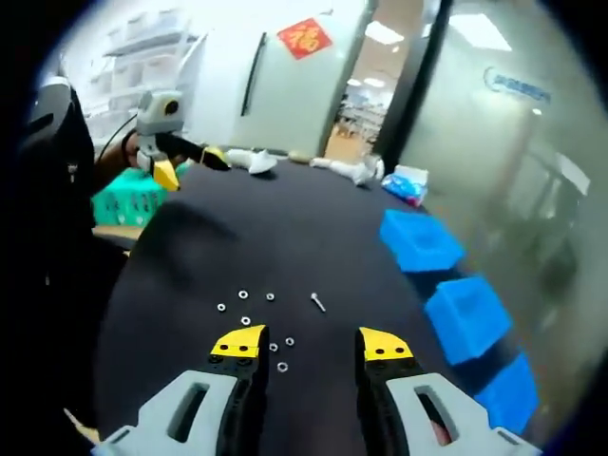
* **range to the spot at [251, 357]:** 7.1 cm.
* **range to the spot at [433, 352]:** 20.0 cm.
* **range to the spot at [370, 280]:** 28.1 cm.
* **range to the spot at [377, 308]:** 24.4 cm.
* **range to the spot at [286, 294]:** 22.5 cm.
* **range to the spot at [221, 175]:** 40.1 cm.
